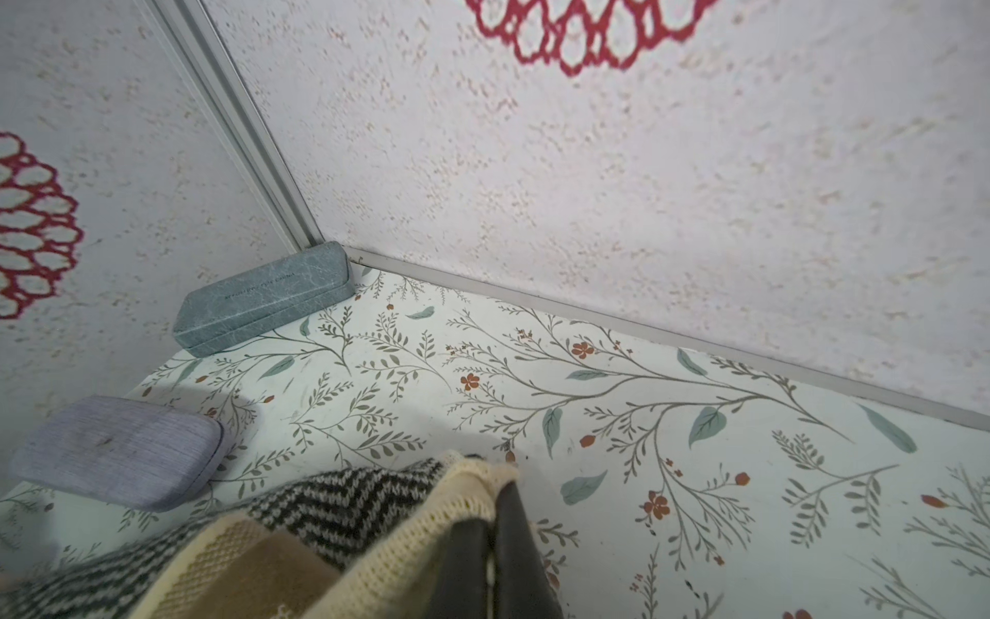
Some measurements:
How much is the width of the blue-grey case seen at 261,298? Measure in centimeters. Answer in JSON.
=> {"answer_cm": 6.8}
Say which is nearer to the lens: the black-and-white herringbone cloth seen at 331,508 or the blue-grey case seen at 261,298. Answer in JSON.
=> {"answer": "black-and-white herringbone cloth"}
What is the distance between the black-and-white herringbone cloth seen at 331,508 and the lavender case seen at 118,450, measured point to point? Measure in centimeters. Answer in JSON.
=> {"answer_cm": 17.6}
